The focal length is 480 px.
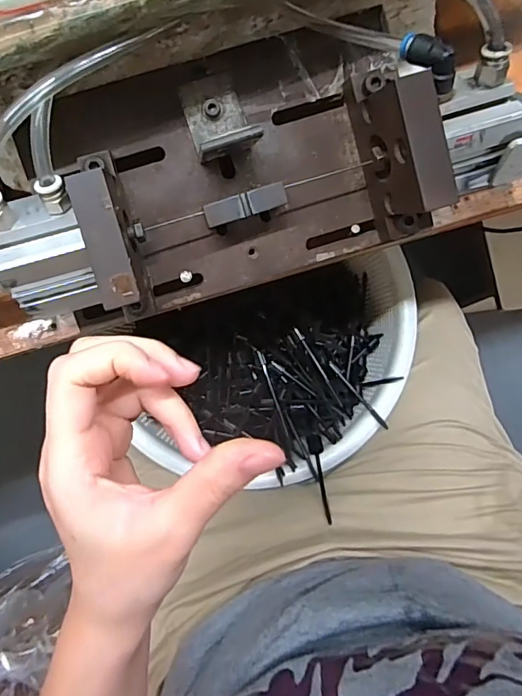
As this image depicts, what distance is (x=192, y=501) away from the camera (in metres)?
0.18

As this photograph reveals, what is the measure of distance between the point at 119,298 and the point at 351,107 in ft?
0.63

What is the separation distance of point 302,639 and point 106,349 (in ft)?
0.79

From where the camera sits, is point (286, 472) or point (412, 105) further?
point (286, 472)

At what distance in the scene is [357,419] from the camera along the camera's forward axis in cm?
53.2

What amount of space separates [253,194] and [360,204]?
0.08 meters

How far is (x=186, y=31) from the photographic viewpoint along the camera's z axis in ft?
0.93

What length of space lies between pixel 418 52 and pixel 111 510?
10.28 inches

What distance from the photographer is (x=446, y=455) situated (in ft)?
1.61

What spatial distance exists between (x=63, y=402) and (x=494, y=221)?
0.98 meters

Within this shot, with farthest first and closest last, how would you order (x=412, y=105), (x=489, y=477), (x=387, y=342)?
(x=387, y=342)
(x=489, y=477)
(x=412, y=105)

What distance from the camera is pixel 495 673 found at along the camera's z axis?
236 millimetres

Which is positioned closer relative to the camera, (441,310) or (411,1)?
(411,1)

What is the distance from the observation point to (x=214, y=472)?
17.9 centimetres

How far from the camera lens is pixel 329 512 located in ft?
1.56

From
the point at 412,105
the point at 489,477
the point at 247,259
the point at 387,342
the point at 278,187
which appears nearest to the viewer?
the point at 412,105

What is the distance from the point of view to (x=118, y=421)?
221 millimetres

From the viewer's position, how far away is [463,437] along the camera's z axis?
0.50 meters

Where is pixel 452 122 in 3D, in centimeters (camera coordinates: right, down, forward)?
(10.3, -12.6, 25.5)

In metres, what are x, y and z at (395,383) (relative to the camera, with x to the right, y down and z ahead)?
(0.138, 0.030, 0.529)

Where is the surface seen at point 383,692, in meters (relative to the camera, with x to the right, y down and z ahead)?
(0.052, 0.150, 0.245)

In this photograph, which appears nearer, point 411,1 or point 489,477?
point 411,1

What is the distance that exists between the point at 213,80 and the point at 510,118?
0.17 meters
